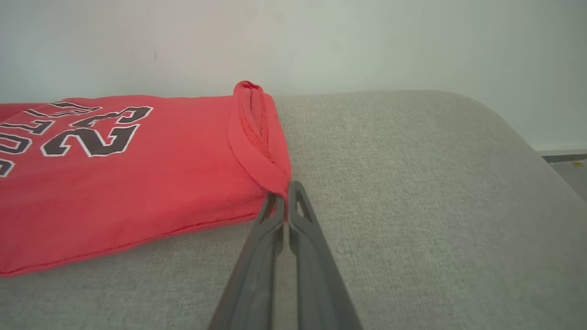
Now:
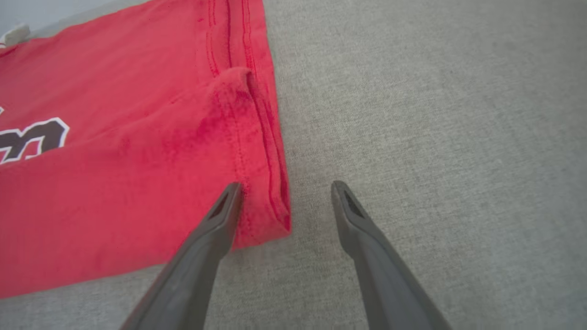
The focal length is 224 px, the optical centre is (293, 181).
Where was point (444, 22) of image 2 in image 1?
[465, 254]
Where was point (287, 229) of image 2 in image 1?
moved
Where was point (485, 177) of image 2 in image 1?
out of view
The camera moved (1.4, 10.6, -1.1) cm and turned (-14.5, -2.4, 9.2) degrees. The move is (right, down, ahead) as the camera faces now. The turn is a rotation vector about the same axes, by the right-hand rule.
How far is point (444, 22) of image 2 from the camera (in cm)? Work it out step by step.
Match in image 1: (465, 254)
Lens distortion: too large to triangulate
Depth by eye: about 15.5 cm
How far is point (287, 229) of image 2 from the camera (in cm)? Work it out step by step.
Match in image 1: it moved, so can't triangulate
Depth by eye: about 11.0 cm
